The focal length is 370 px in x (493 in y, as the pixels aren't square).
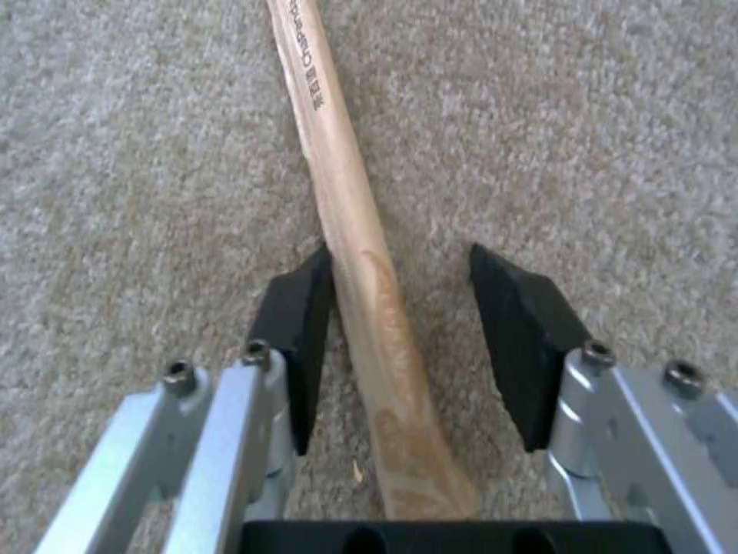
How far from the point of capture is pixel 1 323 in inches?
4.55

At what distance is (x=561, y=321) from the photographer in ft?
0.276

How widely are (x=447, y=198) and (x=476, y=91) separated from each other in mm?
32

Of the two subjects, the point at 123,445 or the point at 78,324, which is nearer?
the point at 123,445

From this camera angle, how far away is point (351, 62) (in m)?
0.135

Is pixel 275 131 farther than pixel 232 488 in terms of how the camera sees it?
Yes

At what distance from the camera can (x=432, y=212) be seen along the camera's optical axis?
0.124m

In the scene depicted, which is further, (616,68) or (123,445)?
(616,68)

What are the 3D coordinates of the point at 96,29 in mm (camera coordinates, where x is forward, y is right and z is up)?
(135, -100, 68)

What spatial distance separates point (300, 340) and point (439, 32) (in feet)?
0.336

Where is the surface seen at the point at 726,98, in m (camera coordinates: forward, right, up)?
(0.125, 0.122, 0.045)

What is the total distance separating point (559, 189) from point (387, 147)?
2.30 inches

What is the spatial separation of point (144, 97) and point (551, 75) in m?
0.144

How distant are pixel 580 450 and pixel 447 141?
8.3cm

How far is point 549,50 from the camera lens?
132 millimetres

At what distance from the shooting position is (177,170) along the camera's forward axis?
124 mm

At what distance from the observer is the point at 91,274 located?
4.61 inches

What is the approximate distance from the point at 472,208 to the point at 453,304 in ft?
0.083

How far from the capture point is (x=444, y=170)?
126 mm

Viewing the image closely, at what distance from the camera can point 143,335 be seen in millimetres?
113

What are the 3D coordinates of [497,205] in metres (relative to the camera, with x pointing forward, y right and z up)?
(0.123, 0.043, 0.018)
